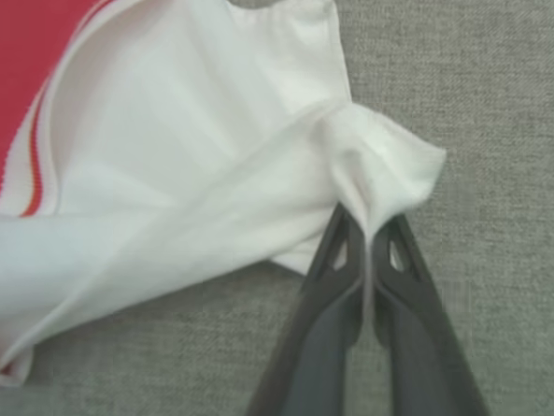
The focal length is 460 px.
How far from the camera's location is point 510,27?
13.0 centimetres

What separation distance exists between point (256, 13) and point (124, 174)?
6.3 cm

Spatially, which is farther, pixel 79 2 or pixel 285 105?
pixel 79 2

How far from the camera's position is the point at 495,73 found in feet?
0.421

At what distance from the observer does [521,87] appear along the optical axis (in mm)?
126

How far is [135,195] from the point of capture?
0.438ft

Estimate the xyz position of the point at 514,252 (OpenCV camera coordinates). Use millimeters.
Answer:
(64, 12, 117)

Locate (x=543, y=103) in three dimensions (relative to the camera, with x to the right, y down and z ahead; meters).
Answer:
(0.079, -0.031, 0.124)

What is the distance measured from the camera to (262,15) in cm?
14.1

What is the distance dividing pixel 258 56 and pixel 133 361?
0.300ft

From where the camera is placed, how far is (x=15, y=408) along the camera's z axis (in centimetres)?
13.4

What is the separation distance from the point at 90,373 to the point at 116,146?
0.201ft

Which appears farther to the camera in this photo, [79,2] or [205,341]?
[79,2]

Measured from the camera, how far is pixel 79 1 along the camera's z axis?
6.19 inches

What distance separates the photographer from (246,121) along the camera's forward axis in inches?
5.16

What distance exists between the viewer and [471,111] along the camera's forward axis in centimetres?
12.8

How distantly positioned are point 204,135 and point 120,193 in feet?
0.091

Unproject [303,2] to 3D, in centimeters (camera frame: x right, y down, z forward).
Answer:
(0.8, -6.4, 13.8)

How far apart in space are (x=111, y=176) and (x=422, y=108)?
0.299ft

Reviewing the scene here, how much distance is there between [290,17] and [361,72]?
2.8 cm

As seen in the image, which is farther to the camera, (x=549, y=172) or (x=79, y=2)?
(x=79, y=2)
